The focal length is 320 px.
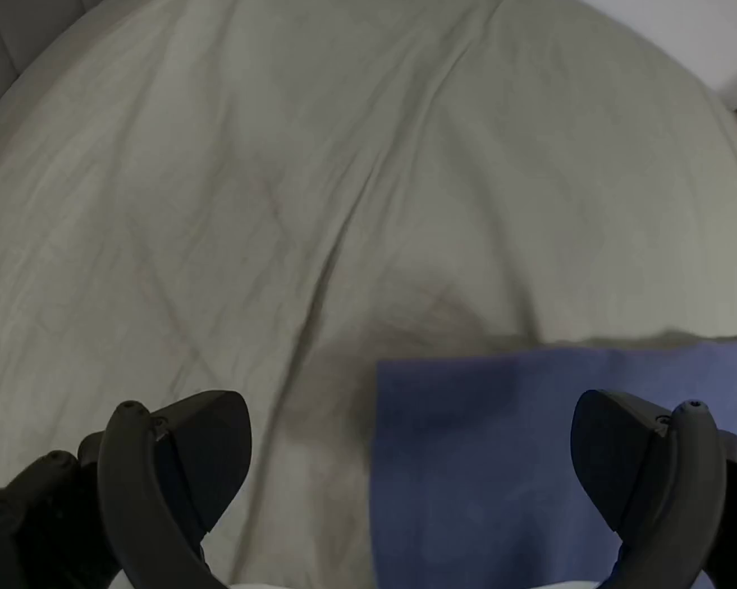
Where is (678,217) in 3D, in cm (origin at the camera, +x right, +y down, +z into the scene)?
(25.6, -5.5, 17.3)

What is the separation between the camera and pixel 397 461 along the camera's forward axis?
0.380 ft

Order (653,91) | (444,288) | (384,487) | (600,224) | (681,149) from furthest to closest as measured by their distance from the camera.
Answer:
(653,91), (681,149), (600,224), (444,288), (384,487)

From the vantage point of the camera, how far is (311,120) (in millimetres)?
166

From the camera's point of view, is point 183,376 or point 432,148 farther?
point 432,148

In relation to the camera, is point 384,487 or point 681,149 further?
point 681,149

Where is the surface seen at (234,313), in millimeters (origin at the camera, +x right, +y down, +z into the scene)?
(-57, 9, 131)

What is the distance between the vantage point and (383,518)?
10.9 cm

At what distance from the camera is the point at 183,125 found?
0.160 m

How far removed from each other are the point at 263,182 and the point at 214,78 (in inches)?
4.39

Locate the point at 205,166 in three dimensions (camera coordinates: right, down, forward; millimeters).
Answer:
(-91, -66, 152)

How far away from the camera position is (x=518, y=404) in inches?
4.87

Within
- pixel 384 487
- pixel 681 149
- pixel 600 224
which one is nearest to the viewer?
pixel 384 487

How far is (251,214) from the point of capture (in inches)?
5.70

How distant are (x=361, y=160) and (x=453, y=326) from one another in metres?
0.098

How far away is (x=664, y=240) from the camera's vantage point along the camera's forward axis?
0.163 meters

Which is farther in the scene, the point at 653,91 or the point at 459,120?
the point at 653,91

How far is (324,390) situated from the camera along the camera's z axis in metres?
0.124

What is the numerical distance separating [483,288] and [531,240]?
43 millimetres

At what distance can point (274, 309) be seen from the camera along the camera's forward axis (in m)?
0.132

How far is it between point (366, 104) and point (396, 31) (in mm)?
113

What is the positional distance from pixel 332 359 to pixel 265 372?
0.028 m

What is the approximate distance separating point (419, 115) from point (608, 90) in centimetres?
24.6
